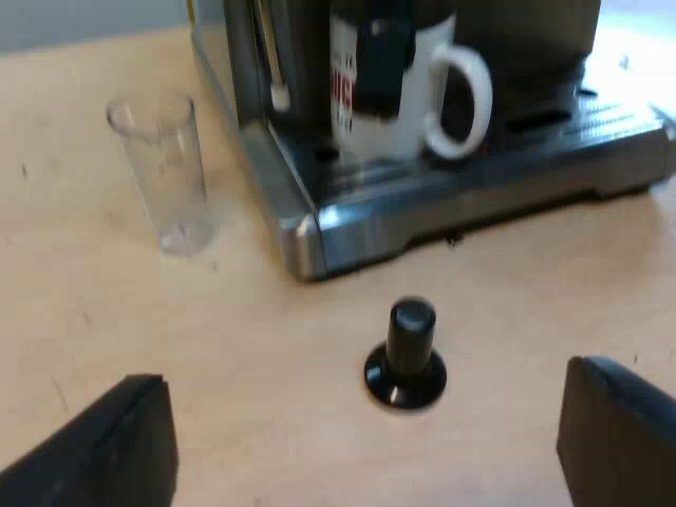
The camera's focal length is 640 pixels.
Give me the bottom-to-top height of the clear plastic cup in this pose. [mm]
It's 111 millimetres tall.
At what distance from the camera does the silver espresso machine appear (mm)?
474 millimetres.
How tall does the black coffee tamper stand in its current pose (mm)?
I'd say 69 millimetres.
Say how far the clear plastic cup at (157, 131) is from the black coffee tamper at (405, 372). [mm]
Approximately 217 millimetres.
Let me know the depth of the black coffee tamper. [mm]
362 millimetres.
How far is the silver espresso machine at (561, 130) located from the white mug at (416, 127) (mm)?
Around 119 millimetres, point to point.
